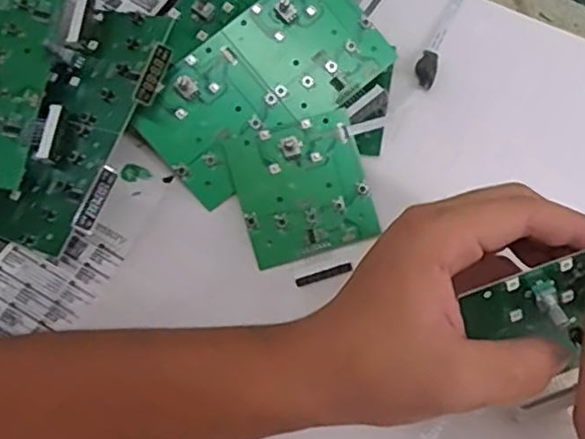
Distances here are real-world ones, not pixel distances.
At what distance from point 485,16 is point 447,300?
0.805ft

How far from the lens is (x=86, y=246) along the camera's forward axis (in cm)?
40.4

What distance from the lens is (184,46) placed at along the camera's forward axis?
15.83 inches

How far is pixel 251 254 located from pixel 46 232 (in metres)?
0.111

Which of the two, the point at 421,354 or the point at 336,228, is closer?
the point at 421,354

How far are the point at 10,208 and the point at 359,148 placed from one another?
204 mm

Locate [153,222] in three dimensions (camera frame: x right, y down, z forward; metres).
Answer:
(-0.080, 0.001, 0.407)

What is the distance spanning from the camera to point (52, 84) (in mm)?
416

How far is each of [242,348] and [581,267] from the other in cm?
15.8

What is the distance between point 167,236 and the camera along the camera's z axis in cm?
40.4

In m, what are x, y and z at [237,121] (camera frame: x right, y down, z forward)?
(-0.031, -0.059, 0.401)

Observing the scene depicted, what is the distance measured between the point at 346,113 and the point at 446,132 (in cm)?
6.6

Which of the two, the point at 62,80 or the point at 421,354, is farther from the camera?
the point at 62,80

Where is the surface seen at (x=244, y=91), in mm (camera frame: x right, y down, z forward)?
(-27, -77, 401)

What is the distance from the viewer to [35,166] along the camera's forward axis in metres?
0.401

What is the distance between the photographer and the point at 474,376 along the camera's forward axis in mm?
250

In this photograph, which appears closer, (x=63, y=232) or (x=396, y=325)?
(x=396, y=325)

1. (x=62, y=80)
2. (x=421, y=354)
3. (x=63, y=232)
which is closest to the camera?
(x=421, y=354)

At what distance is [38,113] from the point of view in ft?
1.341

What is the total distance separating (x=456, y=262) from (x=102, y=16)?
288mm

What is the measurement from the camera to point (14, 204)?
0.405 m

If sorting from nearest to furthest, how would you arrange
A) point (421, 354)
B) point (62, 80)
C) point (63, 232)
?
point (421, 354), point (63, 232), point (62, 80)

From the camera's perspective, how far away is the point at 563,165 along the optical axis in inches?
15.33
